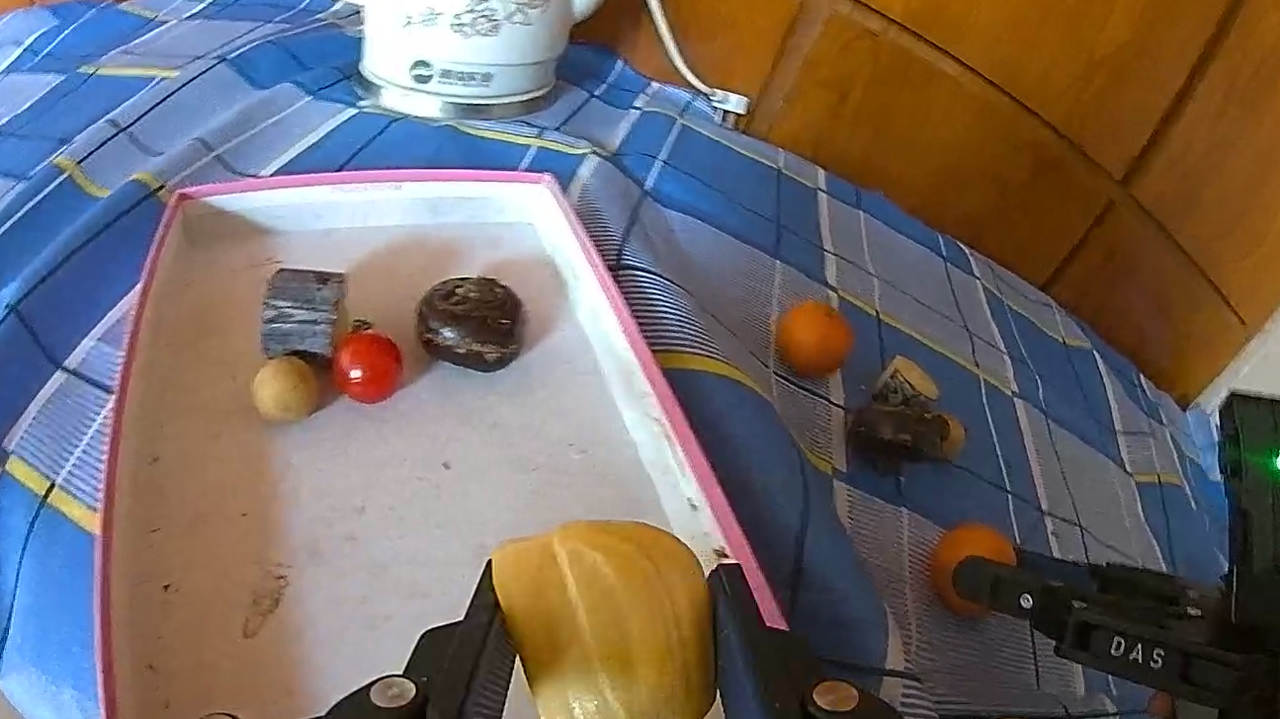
How far does the small red round fruit located at (x=367, y=366) lie from the point of view of this shot? Use centimeters. Roughly is fine.
Answer: About 20 centimeters.
quick check: the dark brown wrinkled fruit located at (x=470, y=324) or the small tan ball-shaped fruit located at (x=284, y=388) closer to cam?
Answer: The small tan ball-shaped fruit.
Camera-to-grey-blue cut cylinder range? Use centimeters. Roughly is fine.
Answer: About 19 centimeters.
Can you estimate how wide the dark brown wrinkled fruit located at (x=470, y=324) actually is? Use centimeters. Roughly is fine.
Answer: About 4 centimeters.
